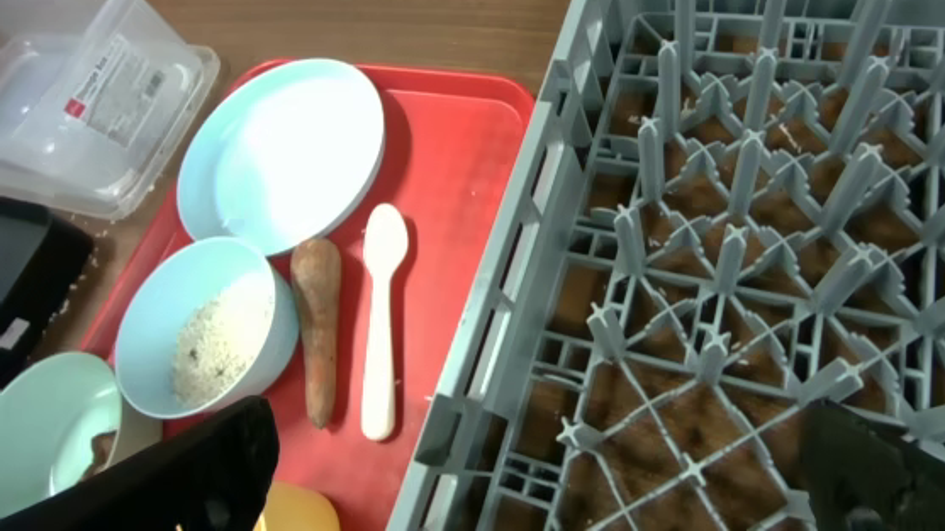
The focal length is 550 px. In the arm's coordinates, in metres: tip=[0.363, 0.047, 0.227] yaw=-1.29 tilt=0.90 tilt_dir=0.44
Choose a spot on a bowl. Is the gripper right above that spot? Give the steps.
Bowl: at (212, 262)
Where the gripper would land: (620, 471)
Gap right in the picture ≈ -0.277 m
Gap up in the picture ≈ 0.133 m
Picture right, in the arm's axes = (cos(yaw), sin(yaw)) = (cos(-1.29), sin(-1.29)) = (0.277, -0.961)
Picture up, in the arm's axes = (-sin(yaw), cos(yaw)) = (0.961, 0.277)
Move = gap right · picture right + gap up · picture up = -0.277 · (0.277, -0.961) + 0.133 · (0.961, 0.277) = (0.051, 0.303) m
Target = tip + move = (0.363, 0.047) + (0.051, 0.303) = (0.414, 0.350) m
Distance to move = √(0.051² + 0.303²) = 0.307 m
Lined up (within 0.02 m)? 0.307 ≥ 0.02, so no
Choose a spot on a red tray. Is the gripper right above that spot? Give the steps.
Red tray: at (458, 114)
Where the gripper would land: (620, 471)
Gap right in the picture ≈ -0.111 m
Gap up in the picture ≈ 0.256 m
Picture right, in the arm's axes = (cos(yaw), sin(yaw)) = (cos(-1.29), sin(-1.29)) = (0.277, -0.961)
Picture up, in the arm's axes = (-sin(yaw), cos(yaw)) = (0.961, 0.277)
Move = gap right · picture right + gap up · picture up = -0.111 · (0.277, -0.961) + 0.256 · (0.961, 0.277) = (0.215, 0.178) m
Target = tip + move = (0.363, 0.047) + (0.215, 0.178) = (0.578, 0.225) m
Distance to move = √(0.215² + 0.178²) = 0.279 m
Lined up (within 0.02 m)? 0.279 ≥ 0.02, so no
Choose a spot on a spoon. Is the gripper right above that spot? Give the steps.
Spoon: at (385, 241)
Where the gripper would land: (620, 471)
Gap right in the picture ≈ -0.156 m
Gap up in the picture ≈ 0.148 m
Picture right, in the arm's axes = (cos(yaw), sin(yaw)) = (cos(-1.29), sin(-1.29)) = (0.277, -0.961)
Picture up, in the arm's axes = (-sin(yaw), cos(yaw)) = (0.961, 0.277)
Move = gap right · picture right + gap up · picture up = -0.156 · (0.277, -0.961) + 0.148 · (0.961, 0.277) = (0.099, 0.191) m
Target = tip + move = (0.363, 0.047) + (0.099, 0.191) = (0.462, 0.238) m
Distance to move = √(0.099² + 0.191²) = 0.215 m
Lined up (within 0.02 m)? 0.215 ≥ 0.02, so no
